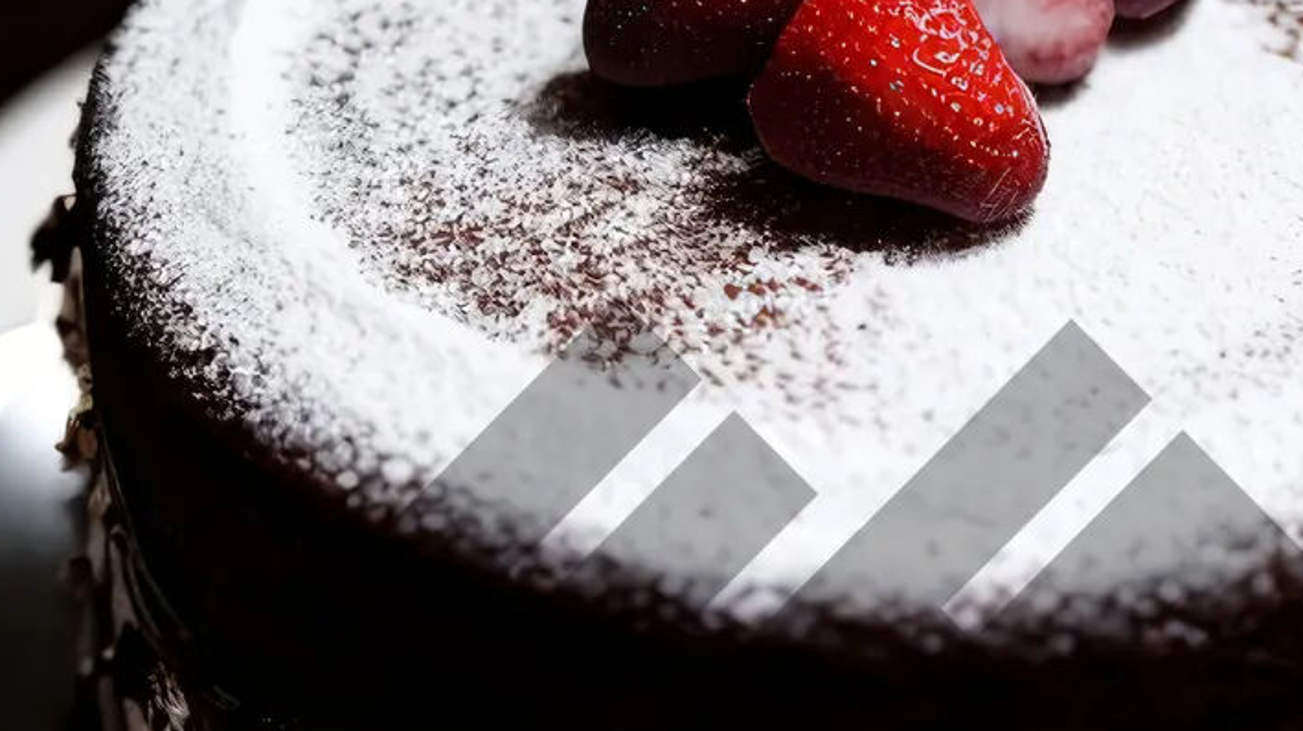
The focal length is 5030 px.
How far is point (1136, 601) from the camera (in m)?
0.497
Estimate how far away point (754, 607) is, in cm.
49.4
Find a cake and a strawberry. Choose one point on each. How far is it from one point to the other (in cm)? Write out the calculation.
Cake: pixel (879, 568), depth: about 49.6 cm
Strawberry: pixel (899, 92), depth: about 52.7 cm
Gap across the image: about 5.0 cm
Depth gap = 52.7 - 49.6 = 3.1 cm
Distance = sqrt(gap across the image^2 + depth gap^2) = sqrt(5.0^2 + 3.1^2) = 5.9 cm
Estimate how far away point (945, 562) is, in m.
0.498
